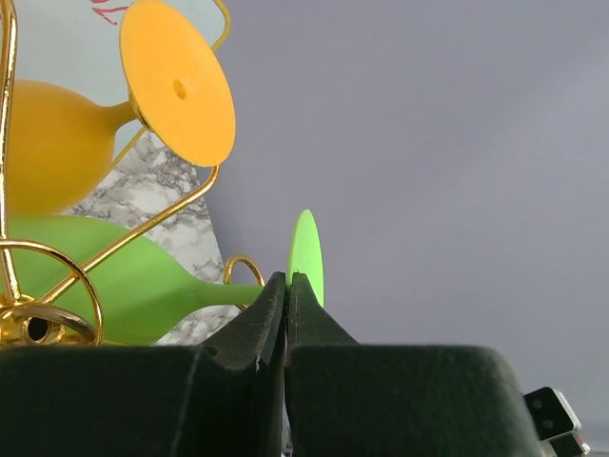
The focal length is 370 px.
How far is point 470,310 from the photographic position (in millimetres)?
670

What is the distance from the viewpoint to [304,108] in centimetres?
67.0

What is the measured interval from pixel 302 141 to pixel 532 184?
0.39 m

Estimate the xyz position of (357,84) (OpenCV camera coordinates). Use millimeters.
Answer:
(84, -252, 630)

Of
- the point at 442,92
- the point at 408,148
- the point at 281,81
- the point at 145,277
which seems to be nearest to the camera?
the point at 145,277

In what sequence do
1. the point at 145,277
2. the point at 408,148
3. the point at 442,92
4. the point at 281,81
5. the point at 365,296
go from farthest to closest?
the point at 365,296
the point at 281,81
the point at 408,148
the point at 442,92
the point at 145,277

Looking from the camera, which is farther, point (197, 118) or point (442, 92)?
point (442, 92)

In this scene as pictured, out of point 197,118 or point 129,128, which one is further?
point 129,128

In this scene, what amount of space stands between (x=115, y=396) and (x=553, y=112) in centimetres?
66.1

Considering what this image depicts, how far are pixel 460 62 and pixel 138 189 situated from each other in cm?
53.6

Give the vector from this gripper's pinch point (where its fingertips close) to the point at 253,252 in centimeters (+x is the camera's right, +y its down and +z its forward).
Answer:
(-10.7, 2.2, 63.4)

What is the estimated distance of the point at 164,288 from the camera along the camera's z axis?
0.17 meters

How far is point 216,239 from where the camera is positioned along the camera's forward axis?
754 mm

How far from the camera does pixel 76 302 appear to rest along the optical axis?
0.14 meters

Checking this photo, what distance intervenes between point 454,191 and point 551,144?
152mm

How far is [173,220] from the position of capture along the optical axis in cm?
64.8

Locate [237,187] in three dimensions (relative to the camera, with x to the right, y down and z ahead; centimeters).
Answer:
(-14.1, -9.3, 75.2)

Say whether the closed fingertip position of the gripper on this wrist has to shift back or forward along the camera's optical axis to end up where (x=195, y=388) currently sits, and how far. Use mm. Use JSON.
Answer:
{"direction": "back", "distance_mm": 112}

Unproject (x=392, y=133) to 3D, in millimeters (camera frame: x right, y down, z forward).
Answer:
(144, -168, 630)

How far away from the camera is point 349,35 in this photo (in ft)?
2.01

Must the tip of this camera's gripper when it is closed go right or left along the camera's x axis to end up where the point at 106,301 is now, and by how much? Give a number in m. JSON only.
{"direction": "left", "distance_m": 0.077}

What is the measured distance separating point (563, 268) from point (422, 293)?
0.23 m

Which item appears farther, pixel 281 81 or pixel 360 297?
pixel 360 297

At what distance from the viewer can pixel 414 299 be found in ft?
2.29

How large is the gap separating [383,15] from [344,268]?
441 mm

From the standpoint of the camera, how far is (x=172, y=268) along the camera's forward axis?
0.574 feet

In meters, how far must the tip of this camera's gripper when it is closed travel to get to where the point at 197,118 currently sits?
0.09
